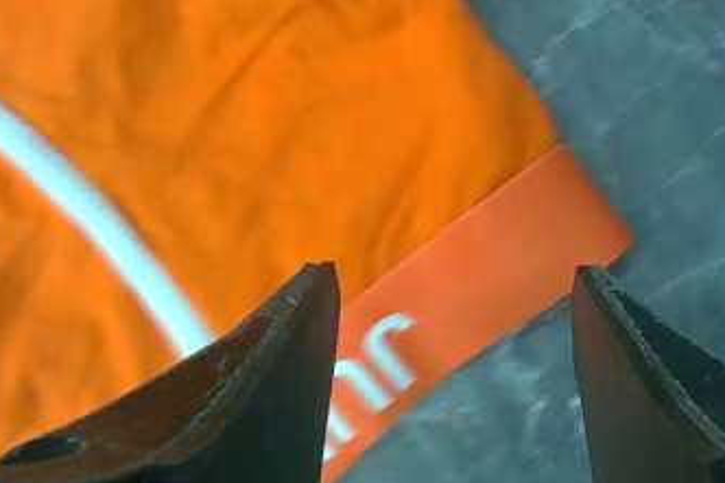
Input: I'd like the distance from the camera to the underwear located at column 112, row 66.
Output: The camera is 21.9 centimetres from the underwear located at column 112, row 66.
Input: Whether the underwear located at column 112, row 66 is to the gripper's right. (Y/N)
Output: N
